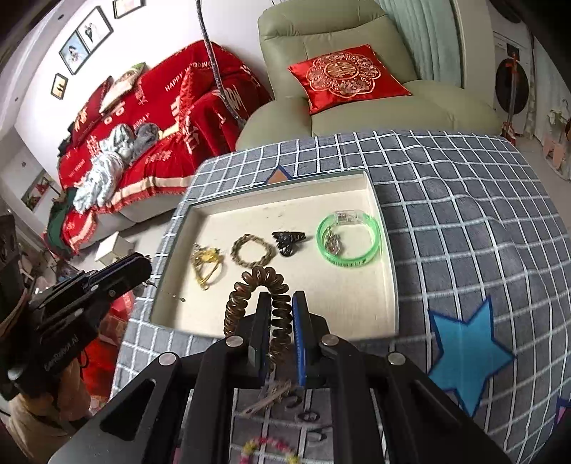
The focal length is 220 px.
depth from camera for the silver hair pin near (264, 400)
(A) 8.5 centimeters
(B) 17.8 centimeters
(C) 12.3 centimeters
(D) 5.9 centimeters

(B) 17.8 centimeters

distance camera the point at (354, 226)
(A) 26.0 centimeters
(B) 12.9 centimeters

(A) 26.0 centimeters

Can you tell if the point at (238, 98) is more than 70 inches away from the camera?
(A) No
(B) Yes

(A) No

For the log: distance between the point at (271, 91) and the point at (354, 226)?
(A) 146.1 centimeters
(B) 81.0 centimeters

(A) 146.1 centimeters

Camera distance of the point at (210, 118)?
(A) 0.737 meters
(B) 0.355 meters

(A) 0.737 meters

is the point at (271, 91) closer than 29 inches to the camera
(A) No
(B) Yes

(A) No

